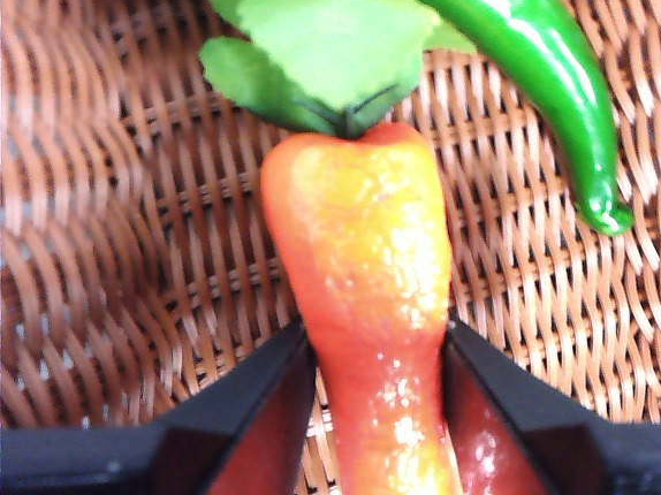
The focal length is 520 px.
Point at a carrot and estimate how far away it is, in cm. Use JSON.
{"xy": [356, 287], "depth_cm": 9.8}
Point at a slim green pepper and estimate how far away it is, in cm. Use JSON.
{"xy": [519, 46], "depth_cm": 12.8}
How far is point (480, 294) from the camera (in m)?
0.149
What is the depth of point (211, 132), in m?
0.136
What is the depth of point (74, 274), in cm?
11.3
